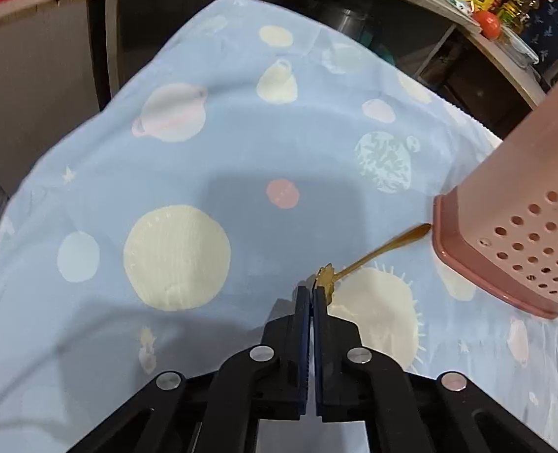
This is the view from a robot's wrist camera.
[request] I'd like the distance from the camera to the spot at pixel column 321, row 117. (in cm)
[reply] 21.0
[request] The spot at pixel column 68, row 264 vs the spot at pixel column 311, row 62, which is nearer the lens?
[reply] spot at pixel column 68, row 264
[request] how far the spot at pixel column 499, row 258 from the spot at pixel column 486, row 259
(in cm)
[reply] 1.0
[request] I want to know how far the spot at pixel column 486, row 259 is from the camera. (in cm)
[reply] 17.1
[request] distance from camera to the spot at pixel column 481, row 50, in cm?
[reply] 51.2
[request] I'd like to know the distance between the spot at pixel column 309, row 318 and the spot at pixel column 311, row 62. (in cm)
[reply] 21.5
